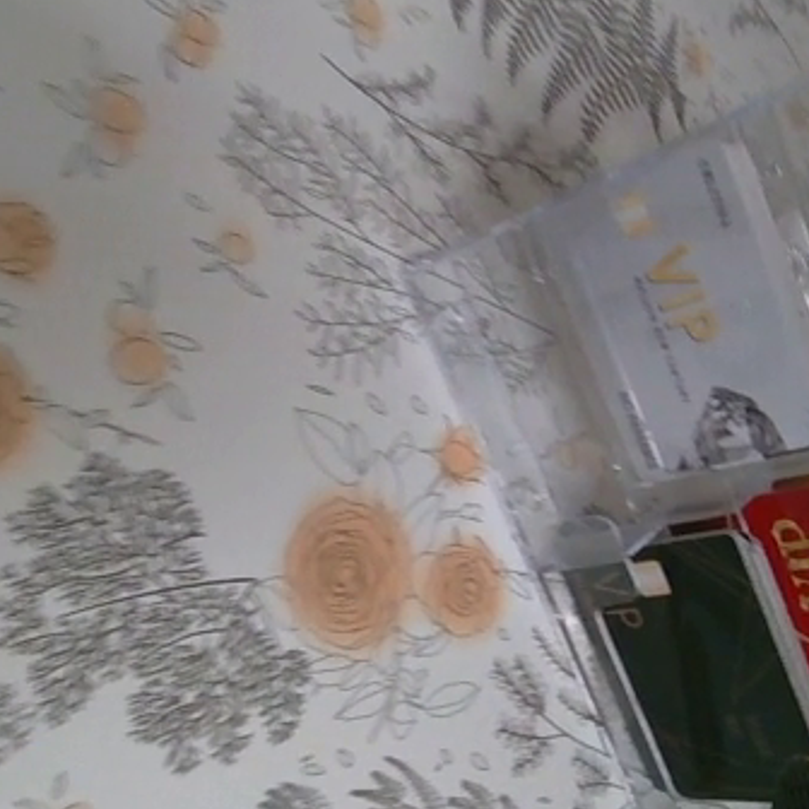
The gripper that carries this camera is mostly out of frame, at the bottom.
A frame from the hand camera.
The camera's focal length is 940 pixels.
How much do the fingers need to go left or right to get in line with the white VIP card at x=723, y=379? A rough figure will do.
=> 114 mm to the right
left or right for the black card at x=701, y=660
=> right
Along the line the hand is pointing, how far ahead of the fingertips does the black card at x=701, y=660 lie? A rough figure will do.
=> 151 mm
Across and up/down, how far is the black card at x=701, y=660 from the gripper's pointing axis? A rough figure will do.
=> 117 mm to the right, 99 mm down
